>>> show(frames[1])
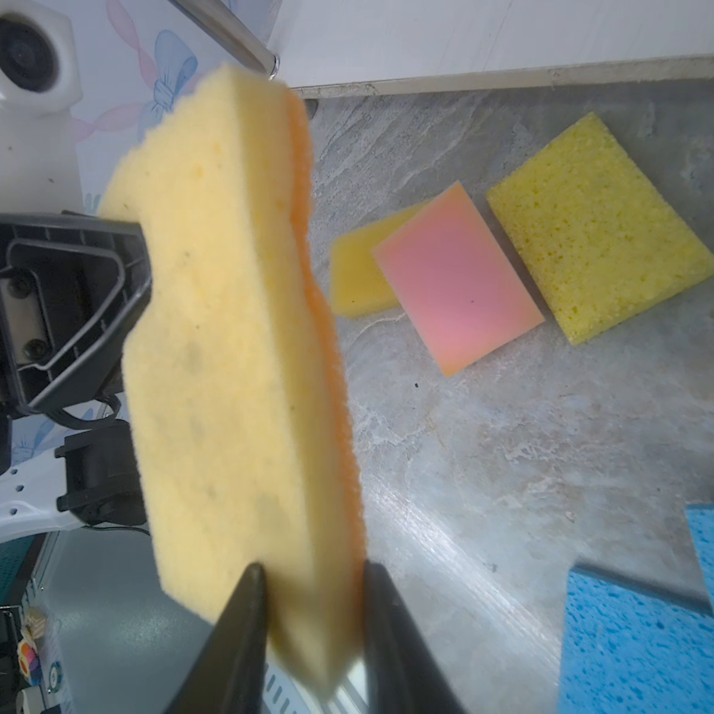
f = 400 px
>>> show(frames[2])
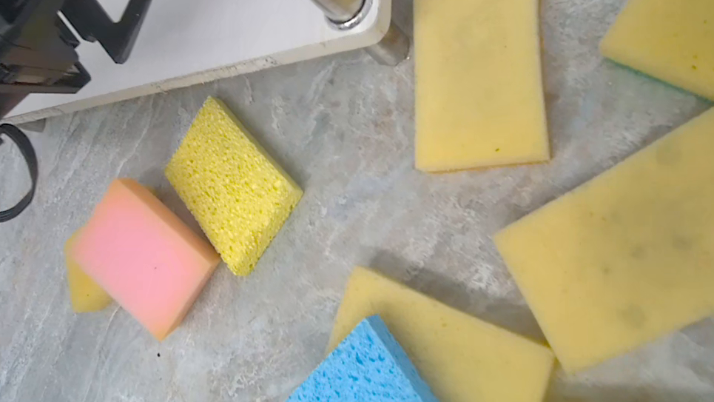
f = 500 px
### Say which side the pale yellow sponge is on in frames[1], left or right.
Right

